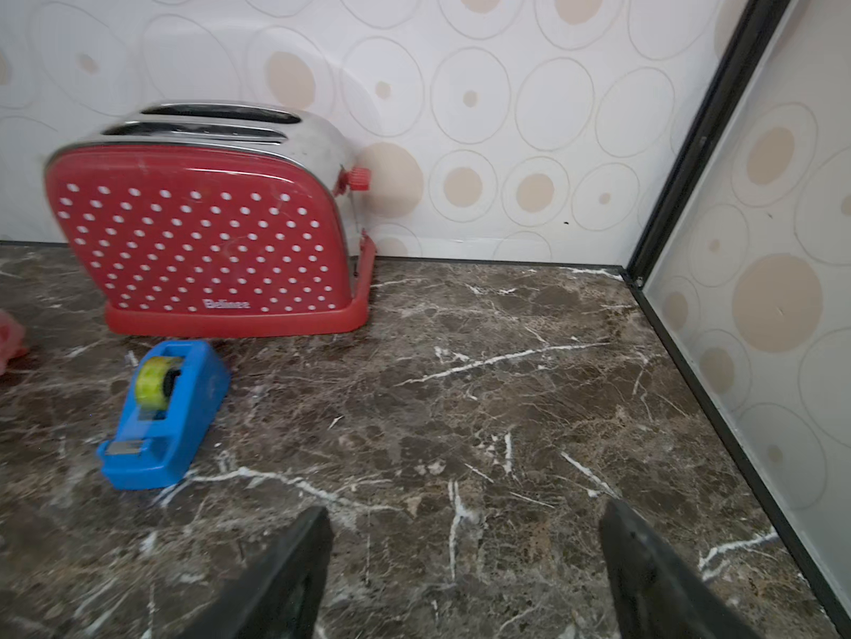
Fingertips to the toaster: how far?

About 34.8 cm

